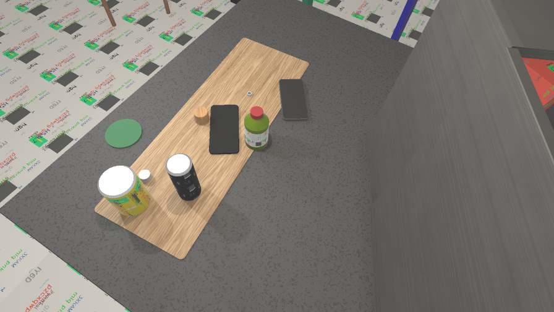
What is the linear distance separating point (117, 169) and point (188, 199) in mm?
165

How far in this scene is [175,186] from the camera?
671mm

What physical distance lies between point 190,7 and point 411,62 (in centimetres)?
215.3

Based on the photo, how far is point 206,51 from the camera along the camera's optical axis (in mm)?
998

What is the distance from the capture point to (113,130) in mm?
817

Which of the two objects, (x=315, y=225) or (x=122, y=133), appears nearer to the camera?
(x=315, y=225)

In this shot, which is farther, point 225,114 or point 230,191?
point 225,114

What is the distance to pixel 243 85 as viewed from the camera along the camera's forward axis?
929 millimetres

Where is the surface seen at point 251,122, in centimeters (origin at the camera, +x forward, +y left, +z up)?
(73.7, 6.0, 7.9)

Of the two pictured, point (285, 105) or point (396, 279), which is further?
point (285, 105)

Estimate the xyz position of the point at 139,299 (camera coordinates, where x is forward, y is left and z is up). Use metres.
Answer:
(0.623, 0.274, -0.285)

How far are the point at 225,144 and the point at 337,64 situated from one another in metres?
0.462

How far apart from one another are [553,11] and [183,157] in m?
0.617

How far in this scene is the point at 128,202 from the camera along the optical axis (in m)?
0.646

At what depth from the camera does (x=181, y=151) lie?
0.800 metres

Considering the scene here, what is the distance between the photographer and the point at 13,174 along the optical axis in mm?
1562

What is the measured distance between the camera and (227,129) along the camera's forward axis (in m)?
0.835
